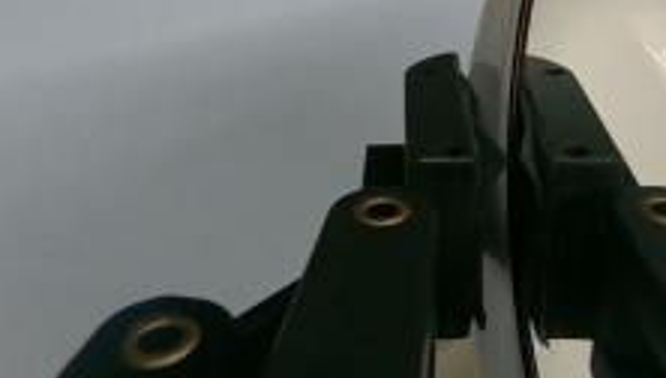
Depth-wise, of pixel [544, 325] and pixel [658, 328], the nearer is pixel [658, 328].
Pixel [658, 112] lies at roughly 18 centimetres from the camera.
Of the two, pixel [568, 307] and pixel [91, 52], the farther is pixel [91, 52].
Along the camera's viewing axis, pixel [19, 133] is 24 centimetres out.
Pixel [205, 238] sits 24 centimetres from the camera.
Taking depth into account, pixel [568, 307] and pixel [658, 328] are 2 centimetres apart.
